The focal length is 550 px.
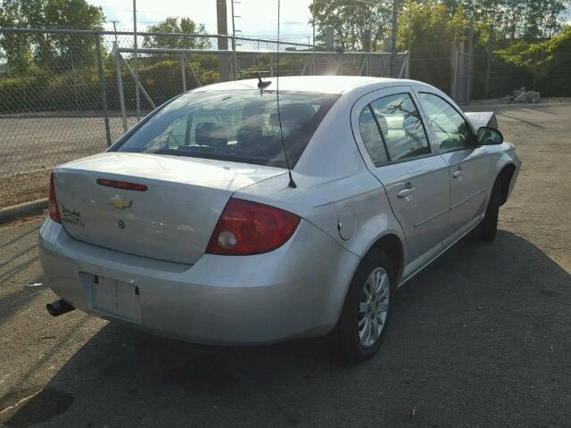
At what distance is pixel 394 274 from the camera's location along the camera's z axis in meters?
3.50

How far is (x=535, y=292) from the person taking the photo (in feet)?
13.6

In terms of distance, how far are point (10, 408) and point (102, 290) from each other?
73 cm

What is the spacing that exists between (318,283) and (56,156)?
961cm

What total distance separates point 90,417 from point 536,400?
220 centimetres

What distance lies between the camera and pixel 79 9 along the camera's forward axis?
56.3m

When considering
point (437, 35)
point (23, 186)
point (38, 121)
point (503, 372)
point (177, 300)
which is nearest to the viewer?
point (177, 300)

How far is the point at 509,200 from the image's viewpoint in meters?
7.00

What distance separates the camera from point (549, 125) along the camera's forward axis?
1548 cm

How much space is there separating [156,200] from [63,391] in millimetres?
1165

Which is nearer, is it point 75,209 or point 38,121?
point 75,209

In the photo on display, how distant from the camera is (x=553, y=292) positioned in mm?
4105

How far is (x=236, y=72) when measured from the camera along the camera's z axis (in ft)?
30.9

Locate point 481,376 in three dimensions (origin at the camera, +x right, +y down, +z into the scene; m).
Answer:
(1.06, 0.88, 2.99)

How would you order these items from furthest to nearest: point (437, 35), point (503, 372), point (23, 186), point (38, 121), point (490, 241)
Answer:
point (437, 35) → point (38, 121) → point (23, 186) → point (490, 241) → point (503, 372)

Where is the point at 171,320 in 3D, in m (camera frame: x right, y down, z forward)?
(-0.53, 0.50, 2.57)

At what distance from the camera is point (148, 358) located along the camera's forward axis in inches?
127

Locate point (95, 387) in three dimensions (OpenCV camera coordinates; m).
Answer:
(-1.01, 0.92, 2.92)

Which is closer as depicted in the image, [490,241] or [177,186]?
[177,186]

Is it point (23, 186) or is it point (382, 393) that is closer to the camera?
point (382, 393)

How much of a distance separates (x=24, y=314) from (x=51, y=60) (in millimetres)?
5212

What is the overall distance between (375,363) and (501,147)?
2.89 meters

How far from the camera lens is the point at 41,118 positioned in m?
11.4
